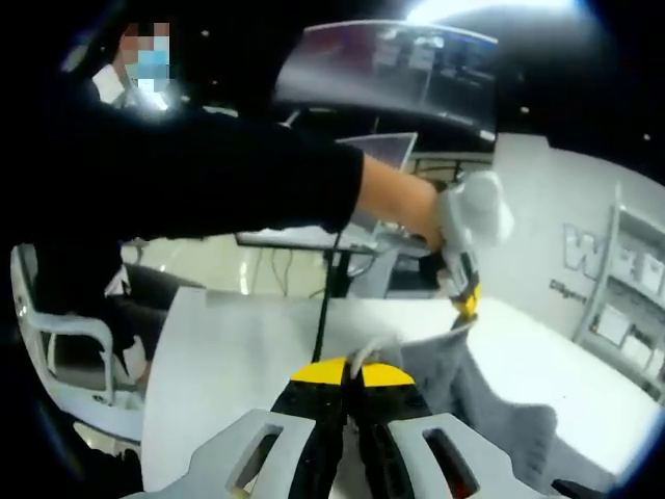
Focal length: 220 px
[INFO] the point at (452, 271) depth estimate: 9.0 inches
[INFO] the point at (463, 233) compared to the point at (414, 329), nearer: the point at (463, 233)
[INFO] camera depth of the point at (248, 319): 11.7 inches
[INFO] spatial distance the point at (248, 319) to the point at (414, 329): 12.2 inches
[INFO] camera depth of the point at (475, 281): 10.0 inches
[INFO] 3D distance between the point at (452, 271) and the point at (384, 274): 77.6 inches
[INFO] depth of the point at (502, 277): 83.1 inches
[INFO] lens-to-point at (384, 274) distance: 85.7 inches
